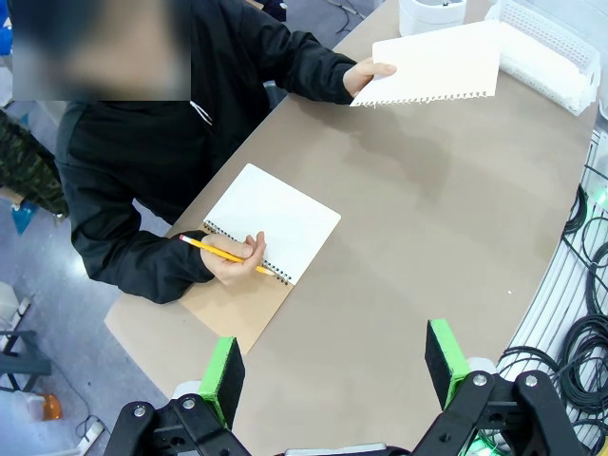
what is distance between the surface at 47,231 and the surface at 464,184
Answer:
Around 2.335 m
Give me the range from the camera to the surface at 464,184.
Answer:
Around 0.552 m
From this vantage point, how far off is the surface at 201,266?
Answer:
Around 0.520 m
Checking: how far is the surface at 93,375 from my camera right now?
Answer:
Around 1.472 m
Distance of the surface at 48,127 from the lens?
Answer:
Around 2.079 m
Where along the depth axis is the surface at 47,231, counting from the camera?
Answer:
Around 1.815 m
